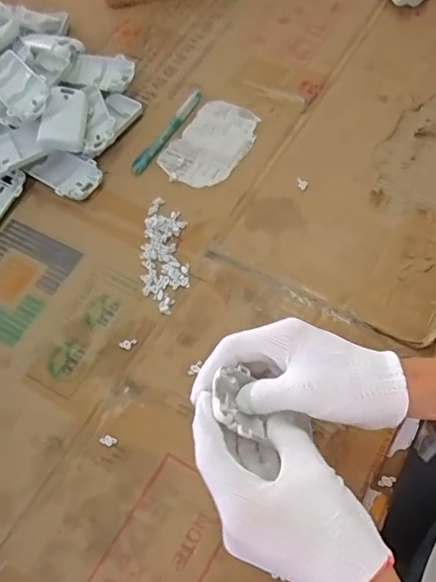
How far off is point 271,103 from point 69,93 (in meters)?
0.222

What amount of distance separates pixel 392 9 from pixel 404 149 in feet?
0.664

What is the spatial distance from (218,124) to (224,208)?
0.114 meters

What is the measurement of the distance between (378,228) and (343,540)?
308 mm

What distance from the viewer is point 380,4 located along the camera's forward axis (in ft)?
2.046

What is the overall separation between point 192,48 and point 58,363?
0.411m

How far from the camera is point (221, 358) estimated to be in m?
0.367

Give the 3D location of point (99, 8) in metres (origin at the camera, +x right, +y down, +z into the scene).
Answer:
(-0.152, -0.371, 0.730)

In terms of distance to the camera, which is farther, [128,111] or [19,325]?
[128,111]

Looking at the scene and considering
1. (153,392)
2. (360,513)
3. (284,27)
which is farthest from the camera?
(284,27)

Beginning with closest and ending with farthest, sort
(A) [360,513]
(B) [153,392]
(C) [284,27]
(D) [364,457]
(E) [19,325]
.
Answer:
1. (A) [360,513]
2. (D) [364,457]
3. (B) [153,392]
4. (E) [19,325]
5. (C) [284,27]

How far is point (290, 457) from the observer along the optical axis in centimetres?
32.0

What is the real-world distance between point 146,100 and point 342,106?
228 millimetres

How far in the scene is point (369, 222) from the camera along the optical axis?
0.511 meters

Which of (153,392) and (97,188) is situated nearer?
(153,392)

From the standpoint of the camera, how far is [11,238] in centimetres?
57.5

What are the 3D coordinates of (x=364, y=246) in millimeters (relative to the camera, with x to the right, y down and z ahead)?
(143, -43, 501)

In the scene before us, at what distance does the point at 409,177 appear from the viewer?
52.5 centimetres

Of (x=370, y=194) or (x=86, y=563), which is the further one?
(x=370, y=194)

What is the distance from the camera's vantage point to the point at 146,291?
517 millimetres

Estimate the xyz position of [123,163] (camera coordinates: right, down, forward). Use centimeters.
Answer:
(-10.0, -13.7, 59.3)

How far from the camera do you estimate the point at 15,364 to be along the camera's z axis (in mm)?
509

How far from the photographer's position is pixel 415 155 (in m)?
0.538
